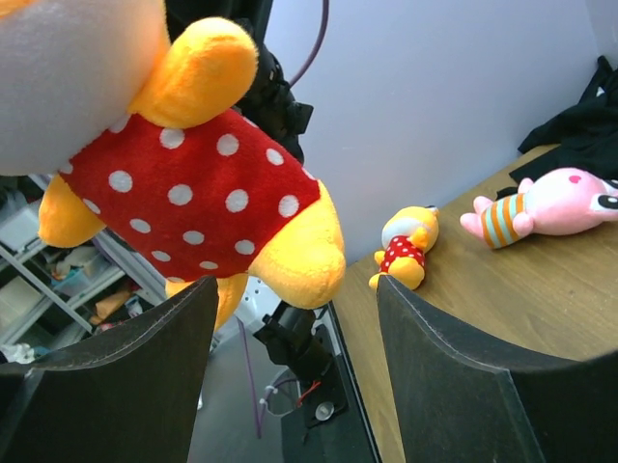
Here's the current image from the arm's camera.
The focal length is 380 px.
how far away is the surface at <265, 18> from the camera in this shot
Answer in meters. 0.24 meters from the camera.
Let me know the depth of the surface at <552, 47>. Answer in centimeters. 75 centimeters from the camera.
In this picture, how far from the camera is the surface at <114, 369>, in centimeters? Depth: 7 centimeters.
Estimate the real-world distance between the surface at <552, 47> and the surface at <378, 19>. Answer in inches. The distance is about 14 inches.
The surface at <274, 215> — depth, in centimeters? 16 centimeters.
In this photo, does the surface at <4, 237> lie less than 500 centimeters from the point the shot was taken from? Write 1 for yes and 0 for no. 1
